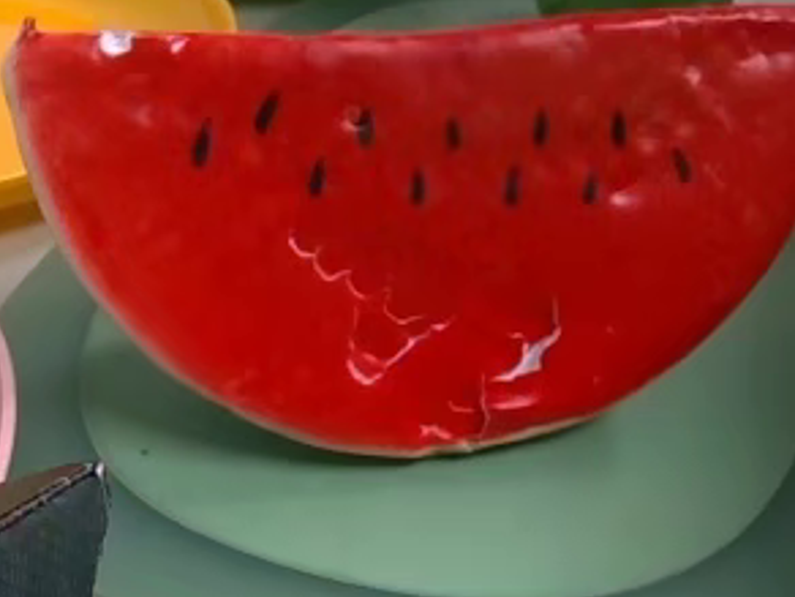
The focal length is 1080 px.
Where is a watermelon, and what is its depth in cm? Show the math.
Location: (404, 243)
Opposite edges: (63, 245), (792, 225)
Apparent size = sqrt((792 - 63)**2 + (245 - 225)**2) = 729 px
Physical size ~ 13.4 cm
Depth = focal length * physical size / apparent size = 1080 * 13.4 / 729 = 19.9 cm
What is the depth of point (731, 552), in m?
0.200
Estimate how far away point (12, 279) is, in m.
0.255
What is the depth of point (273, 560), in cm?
19.3
